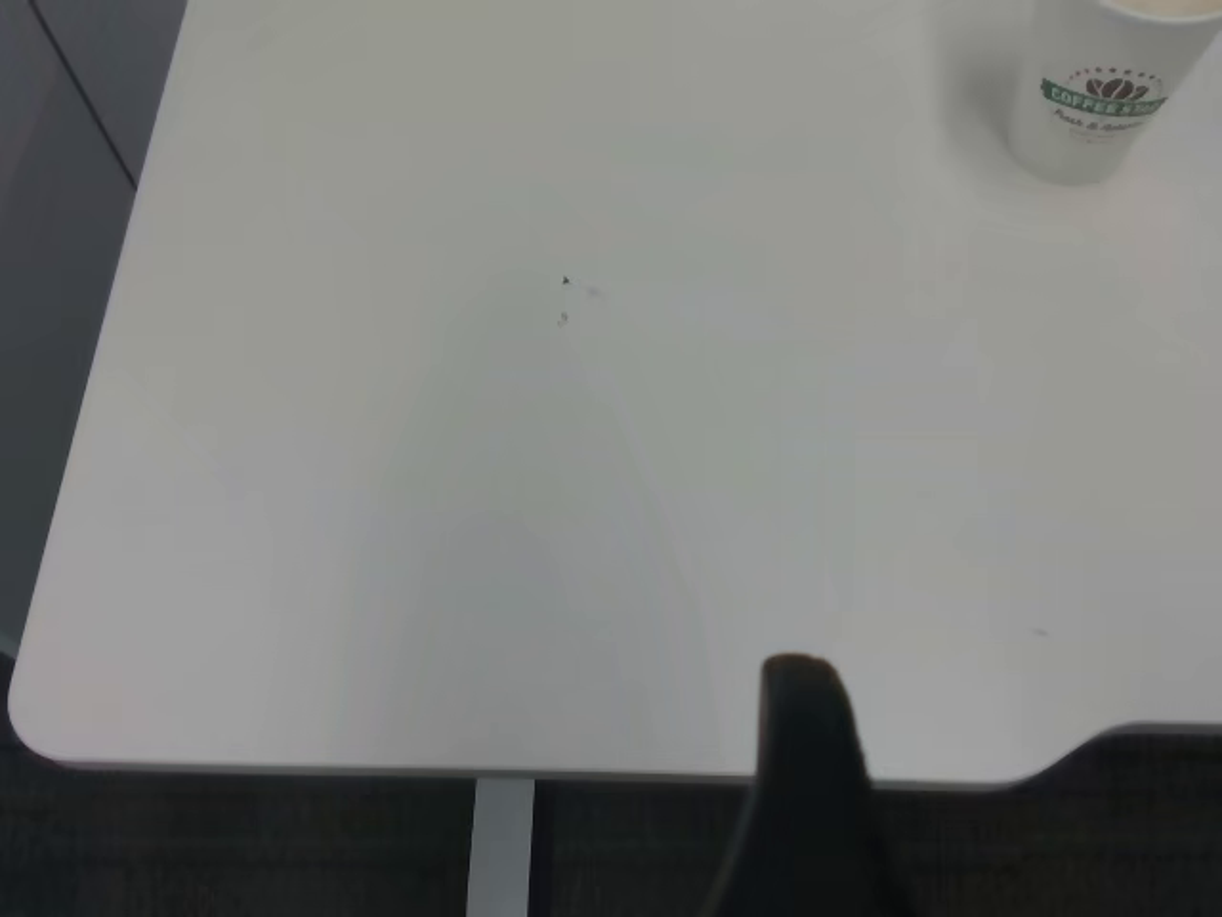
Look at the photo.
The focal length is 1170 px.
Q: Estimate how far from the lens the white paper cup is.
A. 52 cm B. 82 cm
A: A
